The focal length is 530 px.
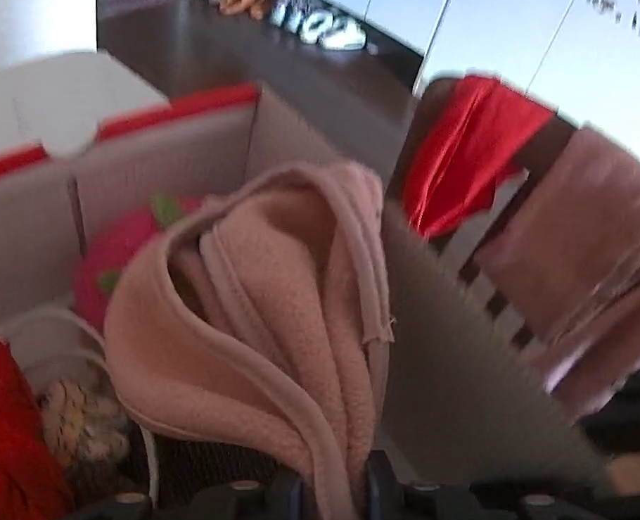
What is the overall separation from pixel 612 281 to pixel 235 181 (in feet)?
1.181

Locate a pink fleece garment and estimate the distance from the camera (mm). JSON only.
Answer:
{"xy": [266, 319], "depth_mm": 133}

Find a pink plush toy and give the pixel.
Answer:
[119,255]

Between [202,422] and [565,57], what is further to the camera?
[565,57]

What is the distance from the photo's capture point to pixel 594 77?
4.368 ft

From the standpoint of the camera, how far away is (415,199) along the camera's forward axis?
523mm

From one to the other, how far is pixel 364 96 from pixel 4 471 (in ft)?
6.115

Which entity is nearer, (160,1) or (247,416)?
(247,416)

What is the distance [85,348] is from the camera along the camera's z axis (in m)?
0.211

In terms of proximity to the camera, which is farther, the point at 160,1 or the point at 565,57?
the point at 160,1

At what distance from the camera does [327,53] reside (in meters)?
2.028

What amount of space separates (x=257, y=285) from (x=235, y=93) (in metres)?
0.137

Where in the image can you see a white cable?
(152, 465)

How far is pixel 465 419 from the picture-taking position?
193 mm

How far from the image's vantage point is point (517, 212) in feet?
1.664

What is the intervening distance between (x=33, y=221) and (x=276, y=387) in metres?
0.159

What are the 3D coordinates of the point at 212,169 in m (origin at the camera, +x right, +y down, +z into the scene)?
(-0.055, -0.047, 0.260)

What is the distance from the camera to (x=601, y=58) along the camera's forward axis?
50.53 inches

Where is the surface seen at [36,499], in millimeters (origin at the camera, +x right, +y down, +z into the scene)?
(-103, 81, 150)

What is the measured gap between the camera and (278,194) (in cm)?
15.9
